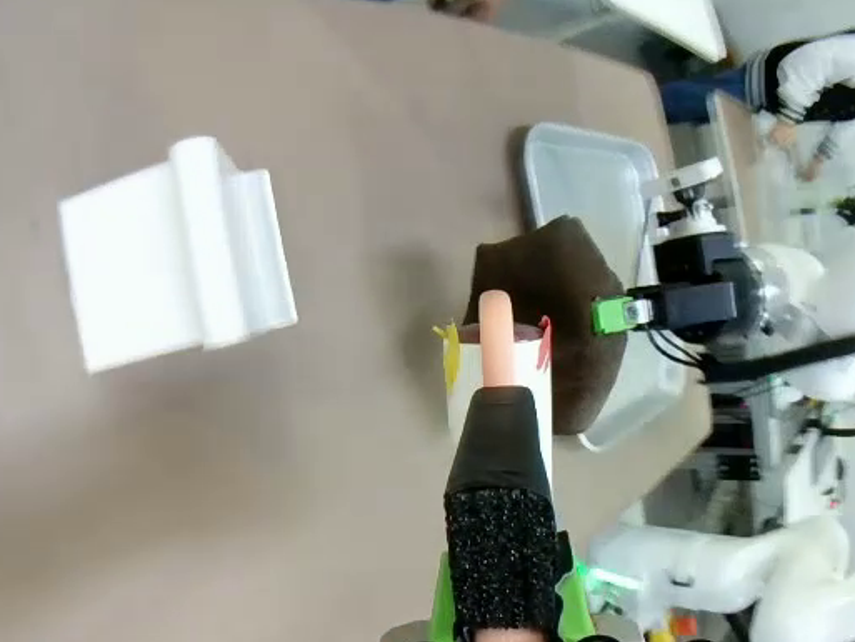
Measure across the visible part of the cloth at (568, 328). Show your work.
Physical size ≈ 13.2 cm
Edges: (498, 244), (614, 383)
Size in pixels = √((614 - 498)² + (383 - 244)²) = 181 px
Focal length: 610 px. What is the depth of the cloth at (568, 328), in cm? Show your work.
Distance from the camera = focal length × physical size / size in pixels = 610 × 13.2 / 181 = 44.5 cm
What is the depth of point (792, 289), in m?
0.49
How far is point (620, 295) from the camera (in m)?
0.41
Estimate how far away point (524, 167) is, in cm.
57.6
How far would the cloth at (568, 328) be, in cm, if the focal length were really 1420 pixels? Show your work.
Distance from the camera = focal length × physical size / size in pixels = 1420 × 13.2 / 181 = 103.6 cm
